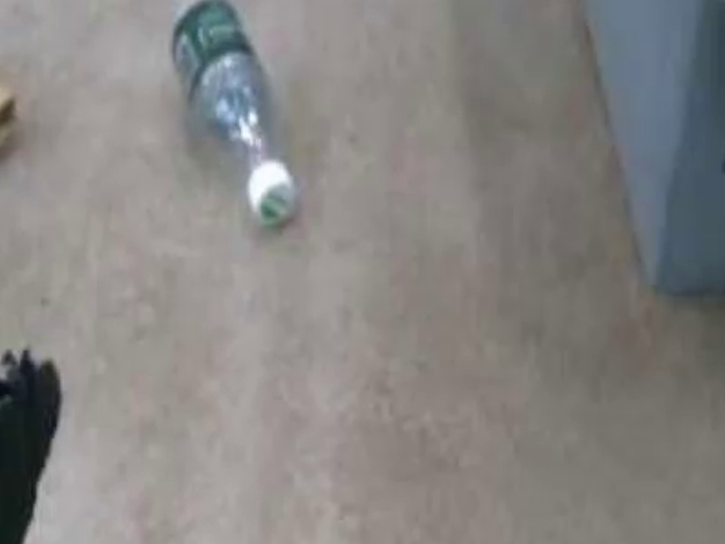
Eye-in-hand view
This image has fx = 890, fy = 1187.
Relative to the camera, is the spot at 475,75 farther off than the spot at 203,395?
Yes.
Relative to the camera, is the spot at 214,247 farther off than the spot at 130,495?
Yes.
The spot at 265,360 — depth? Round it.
0.58 m.
